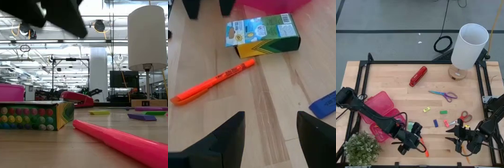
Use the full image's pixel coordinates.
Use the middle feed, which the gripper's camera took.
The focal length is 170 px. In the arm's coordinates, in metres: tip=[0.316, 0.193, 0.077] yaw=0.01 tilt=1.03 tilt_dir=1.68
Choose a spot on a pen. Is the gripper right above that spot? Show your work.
Pen: pixel (212, 82)
Where the gripper would land: (278, 156)
Gap right in the image ~ -0.086 m
Gap up in the image ~ 0.107 m
Image right, in the arm's axes = (cos(yaw), sin(yaw)) = (cos(0.01), sin(0.01)) = (1.000, 0.010)
Image up, in the arm's axes = (-sin(yaw), cos(yaw)) = (-0.010, 1.000)
Move = gap right * image right + gap up * image up = -0.086 * (1.000, 0.010) + 0.107 * (-0.010, 1.000) = (-0.087, 0.106) m
New position = tip + move = (0.316, 0.193) + (-0.087, 0.106) = (0.229, 0.299) m
Length of the move = sqrt((-0.087)**2 + 0.106**2) = 0.137 m
Lined up (within 0.02 m)? 0.137 >= 0.02, so no
